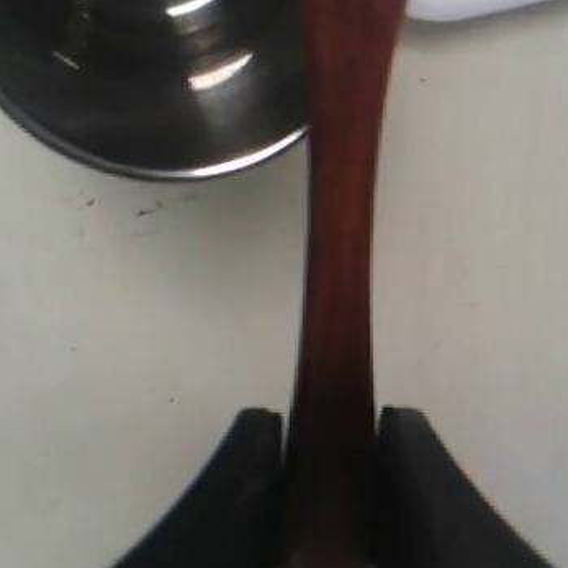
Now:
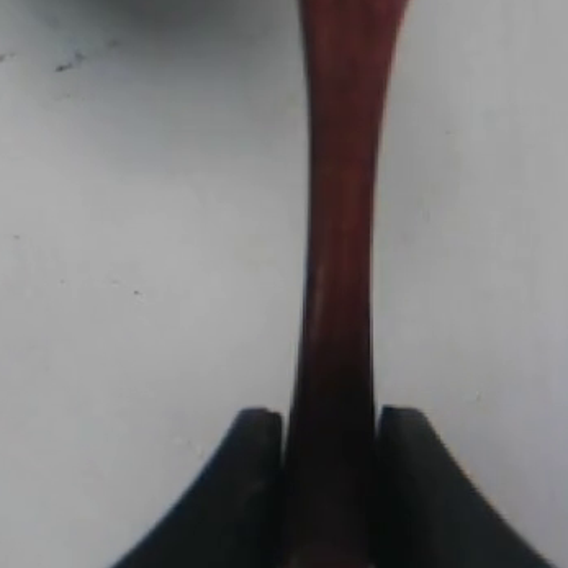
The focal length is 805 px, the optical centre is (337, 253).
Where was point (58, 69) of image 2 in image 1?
[138, 214]
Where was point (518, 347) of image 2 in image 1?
[505, 460]
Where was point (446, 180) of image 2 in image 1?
[459, 317]
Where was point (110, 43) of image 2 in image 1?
[187, 195]
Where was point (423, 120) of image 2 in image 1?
[446, 267]
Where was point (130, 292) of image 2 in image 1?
[167, 400]
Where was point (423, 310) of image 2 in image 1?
hidden
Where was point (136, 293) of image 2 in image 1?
[173, 401]
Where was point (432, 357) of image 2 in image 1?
hidden
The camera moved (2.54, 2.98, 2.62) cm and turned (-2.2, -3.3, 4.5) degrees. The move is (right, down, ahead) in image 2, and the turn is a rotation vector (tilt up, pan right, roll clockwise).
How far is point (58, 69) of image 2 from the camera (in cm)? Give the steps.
Match in image 1: (138, 214)
Lens distortion: small
Corrected for the turn = (138, 214) rotated by (2.2, 3.3, -4.5) degrees = (183, 197)
Shift in y = 197 − 69 = 128 px
Pixels from centre = 197 − 253 = -56 px
Depth = (focal length × move down − pixels from centre × move ahead) / shift = (805 × 2.98 − (-56) × 2.62) / 128 = (2398.9 − (-146.72)) / 128 = 2545.62 / 128 = 19.9 cm
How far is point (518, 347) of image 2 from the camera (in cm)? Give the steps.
Match in image 1: (505, 460)
Lens distortion: small
Corrected for the turn = (505, 460) rotated by (2.2, 3.3, -4.5) degrees = (567, 414)
Shift in y = 414 − 347 = 67 px
Pixels from centre = 414 − 253 = 161 px
Depth = (focal length × move down − pixels from centre × move ahead) / shift = (805 × 2.98 − 161 × 2.62) / 67 = (2398.9 − 421.82) / 67 = 1977.08 / 67 = 29.5 cm
